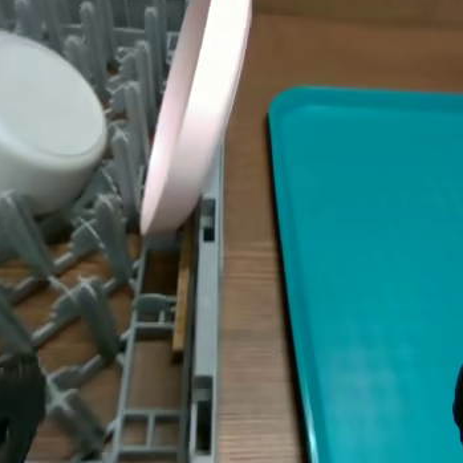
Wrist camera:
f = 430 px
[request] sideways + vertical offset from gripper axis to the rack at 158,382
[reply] left: 5.6 centimetres and down: 12.8 centimetres
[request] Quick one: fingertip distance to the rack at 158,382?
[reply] 18.5 centimetres
